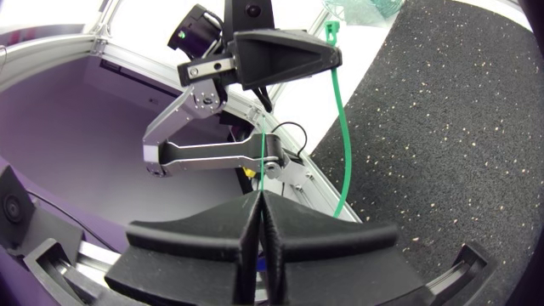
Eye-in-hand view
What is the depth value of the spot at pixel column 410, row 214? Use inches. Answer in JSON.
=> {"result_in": 9.3}
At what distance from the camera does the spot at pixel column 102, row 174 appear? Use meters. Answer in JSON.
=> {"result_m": 1.136}
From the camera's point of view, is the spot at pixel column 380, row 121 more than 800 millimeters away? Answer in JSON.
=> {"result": false}
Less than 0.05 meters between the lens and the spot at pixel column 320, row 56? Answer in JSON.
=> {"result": false}
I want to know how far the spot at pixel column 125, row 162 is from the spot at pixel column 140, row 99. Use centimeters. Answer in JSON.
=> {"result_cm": 132.2}
